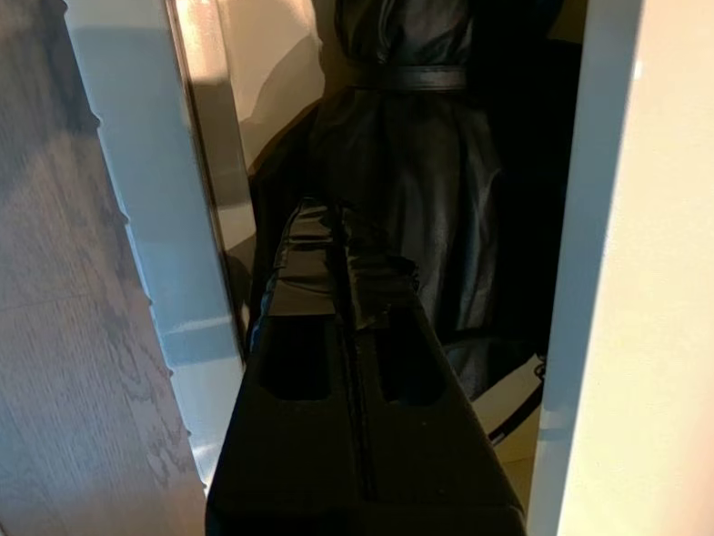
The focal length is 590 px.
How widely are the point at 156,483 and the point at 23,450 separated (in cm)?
17.1

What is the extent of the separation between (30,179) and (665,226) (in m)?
0.516

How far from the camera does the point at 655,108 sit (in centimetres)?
14.1

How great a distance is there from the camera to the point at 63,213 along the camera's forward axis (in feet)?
1.736

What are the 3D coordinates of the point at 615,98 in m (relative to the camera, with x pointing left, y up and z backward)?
(-0.058, 0.039, -0.142)

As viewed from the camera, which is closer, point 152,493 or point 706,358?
point 706,358

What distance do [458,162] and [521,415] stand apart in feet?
0.344

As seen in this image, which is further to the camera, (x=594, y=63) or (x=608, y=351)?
(x=608, y=351)

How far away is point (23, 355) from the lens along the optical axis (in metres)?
0.588

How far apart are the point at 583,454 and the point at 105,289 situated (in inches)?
19.87

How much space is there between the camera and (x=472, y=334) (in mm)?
210

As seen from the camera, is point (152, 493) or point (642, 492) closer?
point (642, 492)

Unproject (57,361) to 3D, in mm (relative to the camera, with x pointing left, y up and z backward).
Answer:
(325, -102, -604)

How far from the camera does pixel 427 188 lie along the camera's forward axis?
19.0 centimetres

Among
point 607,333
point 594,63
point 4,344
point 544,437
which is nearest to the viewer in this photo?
point 594,63

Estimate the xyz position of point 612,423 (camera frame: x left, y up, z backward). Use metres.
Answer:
(-0.079, -0.049, -0.198)

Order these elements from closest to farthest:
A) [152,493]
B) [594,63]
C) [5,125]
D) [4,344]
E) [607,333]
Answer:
[594,63]
[607,333]
[5,125]
[4,344]
[152,493]

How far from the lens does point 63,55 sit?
0.467 metres

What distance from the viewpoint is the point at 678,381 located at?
0.196m

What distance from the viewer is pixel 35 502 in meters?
0.688

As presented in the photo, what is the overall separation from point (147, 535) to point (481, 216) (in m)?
0.773

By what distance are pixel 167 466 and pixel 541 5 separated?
693mm

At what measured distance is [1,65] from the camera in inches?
17.88
